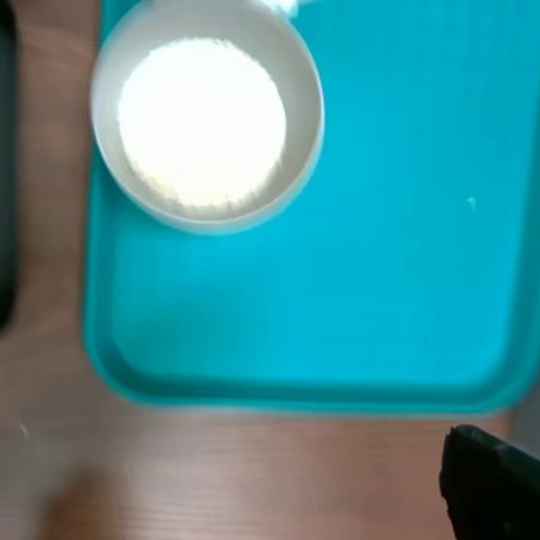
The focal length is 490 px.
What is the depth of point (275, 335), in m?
0.32
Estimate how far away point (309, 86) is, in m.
0.26
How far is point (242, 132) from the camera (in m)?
0.29
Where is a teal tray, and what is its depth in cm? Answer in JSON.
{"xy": [363, 308], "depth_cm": 32.2}
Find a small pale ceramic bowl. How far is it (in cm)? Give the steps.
Location: (236, 21)
Edges: (92, 117), (323, 117)
Apparent size = 323 - 92 = 231 px
Real size ≈ 12.0 cm
Distance from the camera = focal length · real size / apparent size = 490 · 12.0 / 231 = 25.5 cm
